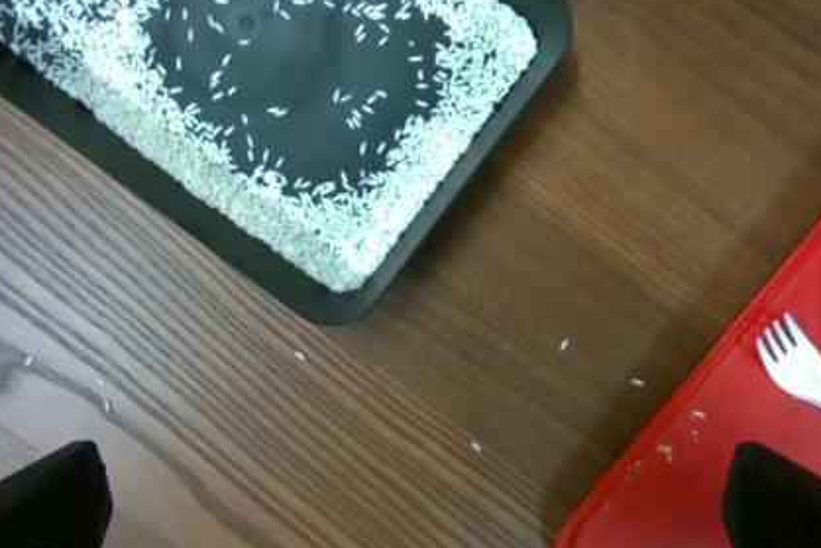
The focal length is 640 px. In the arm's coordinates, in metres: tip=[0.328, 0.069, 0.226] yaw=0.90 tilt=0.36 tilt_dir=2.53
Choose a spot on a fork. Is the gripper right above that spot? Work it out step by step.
Fork: pixel (798, 366)
Where the gripper would land: (428, 269)
Gap right in the image ≈ 0.192 m
Gap up in the image ≈ -0.047 m
Image right, in the arm's axes = (cos(yaw), sin(yaw)) = (cos(0.90), sin(0.90)) = (0.622, 0.783)
Image up, in the arm's axes = (-sin(yaw), cos(yaw)) = (-0.783, 0.622)
Move = gap right × image right + gap up × image up = 0.192 × (0.622, 0.783) + (-0.047) × (-0.783, 0.622) = (0.156, 0.121) m
Goal = tip + move = (0.328, 0.069) + (0.156, 0.121) = (0.484, 0.190) m
Length of the move = √(0.156² + 0.121²) = 0.197 m
Lined up (within 0.02 m)? 0.197 ≥ 0.02, so no
